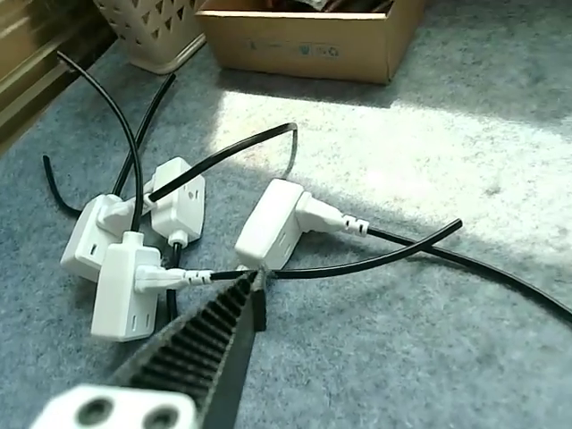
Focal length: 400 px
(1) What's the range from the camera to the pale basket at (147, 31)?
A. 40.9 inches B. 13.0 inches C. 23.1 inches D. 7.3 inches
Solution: B
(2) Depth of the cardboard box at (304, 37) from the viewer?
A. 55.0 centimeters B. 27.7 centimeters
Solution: B
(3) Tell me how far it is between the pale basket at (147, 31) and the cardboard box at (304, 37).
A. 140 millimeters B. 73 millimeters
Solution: A
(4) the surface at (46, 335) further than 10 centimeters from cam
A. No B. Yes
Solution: B
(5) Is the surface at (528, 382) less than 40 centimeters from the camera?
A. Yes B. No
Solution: A
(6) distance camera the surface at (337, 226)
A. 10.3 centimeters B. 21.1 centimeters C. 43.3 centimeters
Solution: B
